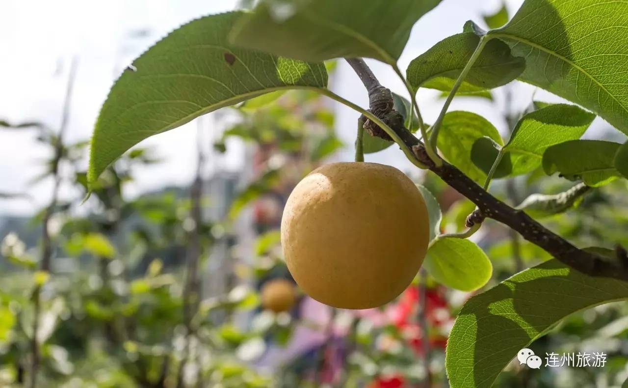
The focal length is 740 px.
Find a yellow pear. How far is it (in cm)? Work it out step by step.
Location: (354, 234)
Edge pixels: (302, 289), (408, 179)
Apparent size = √((408 − 302)² + (289 − 179)²) = 153 px
Real size ≈ 7.6 cm
Depth = focal length × real size ÷ apparent size = 740 × 7.6 ÷ 153 = 36.8 cm
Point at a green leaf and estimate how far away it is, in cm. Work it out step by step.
Location: (190, 85)
Edge pixels: (95, 127), (320, 63)
Apparent size = √((320 − 95)² + (127 − 63)²) = 234 px
Real size ≈ 11.3 cm
Depth = focal length × real size ÷ apparent size = 740 × 11.3 ÷ 234 = 35.7 cm
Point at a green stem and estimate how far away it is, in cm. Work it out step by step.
Location: (455, 89)
Edge pixels: (425, 147), (485, 35)
Apparent size = √((485 − 425)² + (147 − 35)²) = 127 px
Real size ≈ 6.2 cm
Depth = focal length × real size ÷ apparent size = 740 × 6.2 ÷ 127 = 36.1 cm
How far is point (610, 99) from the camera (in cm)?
37.8
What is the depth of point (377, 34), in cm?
30.3
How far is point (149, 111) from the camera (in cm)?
35.9
